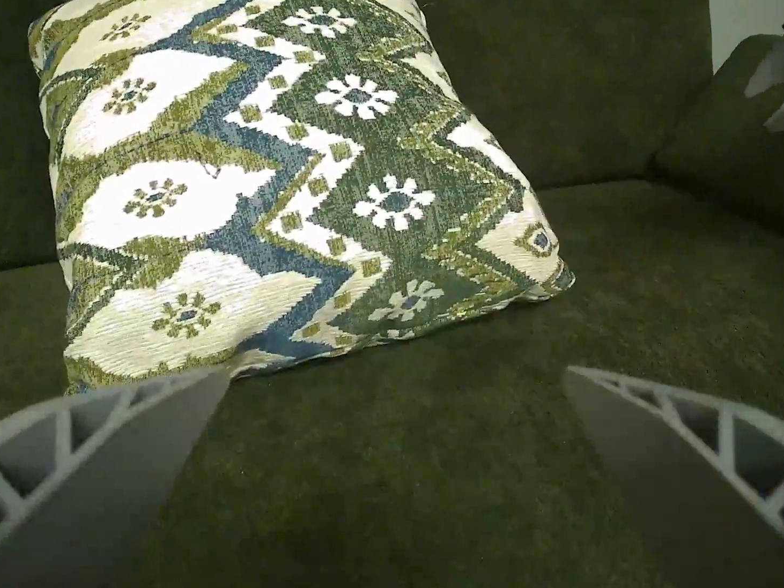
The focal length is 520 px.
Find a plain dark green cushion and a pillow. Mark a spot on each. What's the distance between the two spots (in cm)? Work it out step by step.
Plain dark green cushion: pixel (566, 7), depth ≈ 72.2 cm
Pillow: pixel (280, 191), depth ≈ 34.8 cm
Offset in the image plane ≈ 43.7 cm
Depth offset = 72.2 - 34.8 = 37.4 cm
Straight-line distance = √(offset in the image plane² + depth offset²) = √(43.7² + 37.4²) = 57.5 cm
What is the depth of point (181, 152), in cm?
34.8
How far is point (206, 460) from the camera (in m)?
0.333
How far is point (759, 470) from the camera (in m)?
0.070
